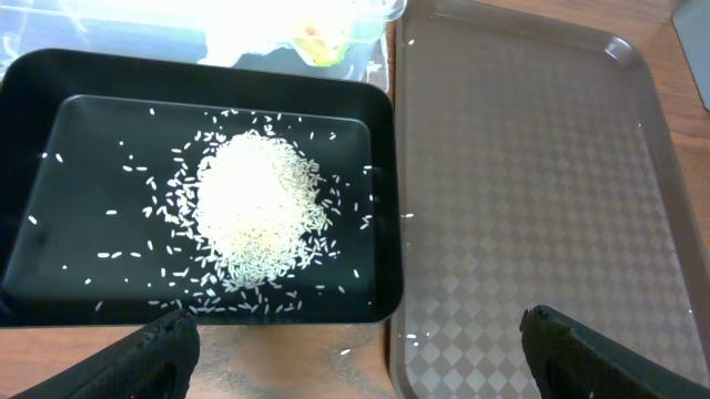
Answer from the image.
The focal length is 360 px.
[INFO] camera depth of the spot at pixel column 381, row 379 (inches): 10.1
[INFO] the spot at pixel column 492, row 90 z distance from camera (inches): 14.5
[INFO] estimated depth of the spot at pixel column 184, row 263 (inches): 10.1
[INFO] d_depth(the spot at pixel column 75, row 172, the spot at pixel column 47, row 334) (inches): 1.4
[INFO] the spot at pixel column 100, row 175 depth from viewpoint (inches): 10.5
